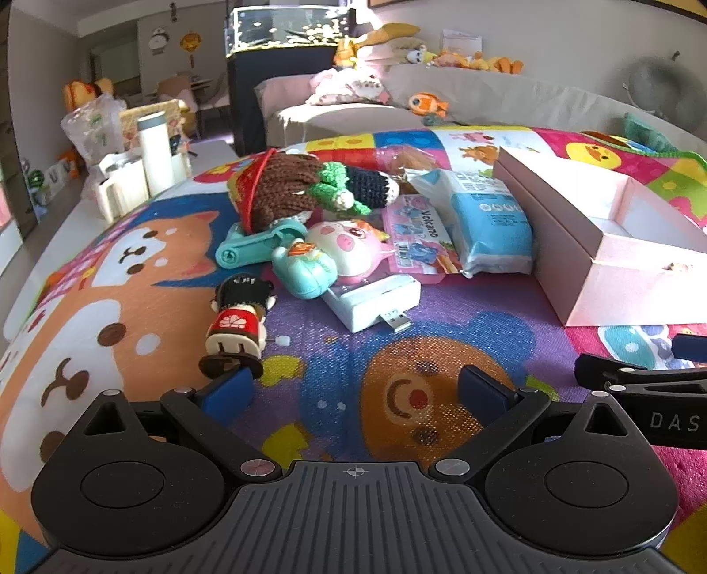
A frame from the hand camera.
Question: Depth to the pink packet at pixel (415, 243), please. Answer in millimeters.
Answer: 216 mm

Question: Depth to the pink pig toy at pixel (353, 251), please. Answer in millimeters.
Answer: 177 mm

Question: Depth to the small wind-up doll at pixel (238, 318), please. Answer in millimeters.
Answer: 153 mm

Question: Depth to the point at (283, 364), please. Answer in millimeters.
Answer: 161 mm

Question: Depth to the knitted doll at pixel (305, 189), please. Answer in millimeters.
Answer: 235 mm

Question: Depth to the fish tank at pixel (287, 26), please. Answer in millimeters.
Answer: 1811 mm

